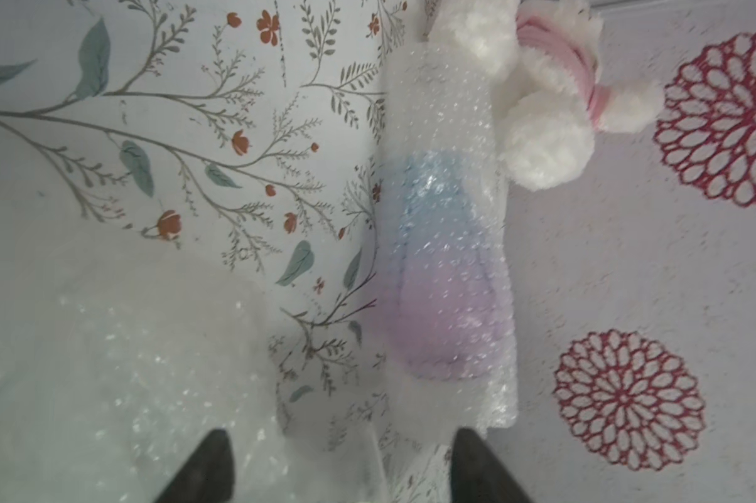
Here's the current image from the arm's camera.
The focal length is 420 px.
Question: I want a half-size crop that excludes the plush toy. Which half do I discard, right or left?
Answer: right

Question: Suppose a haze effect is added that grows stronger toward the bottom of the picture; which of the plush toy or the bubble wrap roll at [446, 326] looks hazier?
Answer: the bubble wrap roll

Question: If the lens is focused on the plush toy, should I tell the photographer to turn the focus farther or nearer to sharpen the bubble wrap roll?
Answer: nearer

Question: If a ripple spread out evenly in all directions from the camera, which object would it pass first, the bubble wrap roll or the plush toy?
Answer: the bubble wrap roll

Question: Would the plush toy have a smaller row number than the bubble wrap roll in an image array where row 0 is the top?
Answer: yes

